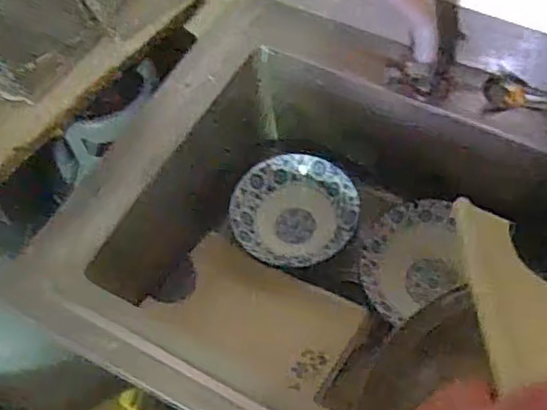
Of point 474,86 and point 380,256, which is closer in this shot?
point 474,86

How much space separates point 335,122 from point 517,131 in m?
0.265

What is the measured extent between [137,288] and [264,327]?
186mm

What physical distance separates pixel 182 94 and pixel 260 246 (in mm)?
252

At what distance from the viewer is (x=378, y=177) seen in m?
0.921

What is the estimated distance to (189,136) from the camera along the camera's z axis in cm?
81.5

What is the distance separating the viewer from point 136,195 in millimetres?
772

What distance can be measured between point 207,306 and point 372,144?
34.2 cm

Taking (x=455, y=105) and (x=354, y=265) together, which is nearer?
(x=455, y=105)

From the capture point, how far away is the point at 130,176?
780mm

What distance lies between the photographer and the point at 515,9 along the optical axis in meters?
0.761

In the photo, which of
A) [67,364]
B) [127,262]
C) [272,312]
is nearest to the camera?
[127,262]

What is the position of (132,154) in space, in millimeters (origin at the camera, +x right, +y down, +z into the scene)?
(-184, -66, 804)

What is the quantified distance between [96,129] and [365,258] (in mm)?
479

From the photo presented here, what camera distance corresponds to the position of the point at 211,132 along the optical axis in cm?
86.7

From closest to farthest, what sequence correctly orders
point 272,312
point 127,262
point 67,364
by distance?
point 127,262
point 272,312
point 67,364

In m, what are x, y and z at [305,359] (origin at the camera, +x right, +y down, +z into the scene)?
(0.044, 0.212, 0.822)

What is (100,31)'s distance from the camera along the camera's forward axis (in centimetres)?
96.7

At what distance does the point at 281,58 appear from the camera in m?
0.916

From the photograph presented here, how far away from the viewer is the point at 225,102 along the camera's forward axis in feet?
2.881

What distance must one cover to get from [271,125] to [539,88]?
0.399m

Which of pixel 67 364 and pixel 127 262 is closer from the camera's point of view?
pixel 127 262

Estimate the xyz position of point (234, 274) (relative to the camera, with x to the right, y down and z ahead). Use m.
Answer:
(-0.058, 0.103, 0.898)
